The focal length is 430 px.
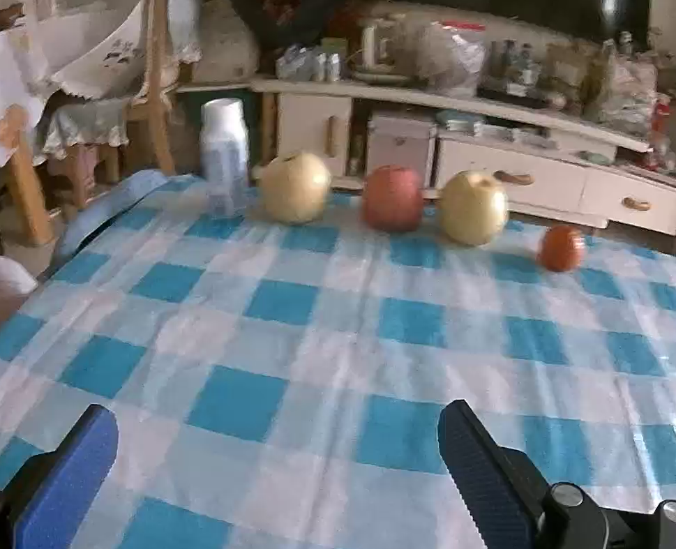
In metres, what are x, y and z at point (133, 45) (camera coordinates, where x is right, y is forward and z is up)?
(-0.614, 1.101, 0.732)

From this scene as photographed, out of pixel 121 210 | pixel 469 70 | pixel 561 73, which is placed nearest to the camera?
pixel 121 210

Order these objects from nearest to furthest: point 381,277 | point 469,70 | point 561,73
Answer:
point 381,277 < point 469,70 < point 561,73

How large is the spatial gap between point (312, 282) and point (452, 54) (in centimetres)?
113.5

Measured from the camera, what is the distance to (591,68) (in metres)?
1.270

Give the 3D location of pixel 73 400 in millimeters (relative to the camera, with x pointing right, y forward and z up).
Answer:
(-182, 248, -88)

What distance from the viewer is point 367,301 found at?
1.207 feet

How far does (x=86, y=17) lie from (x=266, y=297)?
1.376 meters

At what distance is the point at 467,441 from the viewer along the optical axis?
0.315ft

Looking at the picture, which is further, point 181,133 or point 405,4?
point 181,133

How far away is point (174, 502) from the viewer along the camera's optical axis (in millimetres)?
202

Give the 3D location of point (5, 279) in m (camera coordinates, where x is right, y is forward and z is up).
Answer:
(-0.344, 0.351, -0.002)

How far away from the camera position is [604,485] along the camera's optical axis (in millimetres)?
221

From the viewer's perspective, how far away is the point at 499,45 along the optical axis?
138.0 cm

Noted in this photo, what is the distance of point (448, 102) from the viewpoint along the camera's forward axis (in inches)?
50.56

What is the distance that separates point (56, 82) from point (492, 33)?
149.2 cm

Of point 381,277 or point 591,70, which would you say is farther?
point 591,70

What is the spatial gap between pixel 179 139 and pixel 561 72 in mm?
1496

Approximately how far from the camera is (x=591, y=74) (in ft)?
4.158

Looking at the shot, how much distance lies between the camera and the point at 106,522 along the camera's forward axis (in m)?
0.182

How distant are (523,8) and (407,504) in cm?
167.1

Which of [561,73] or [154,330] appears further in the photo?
[561,73]

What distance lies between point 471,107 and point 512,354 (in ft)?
3.861
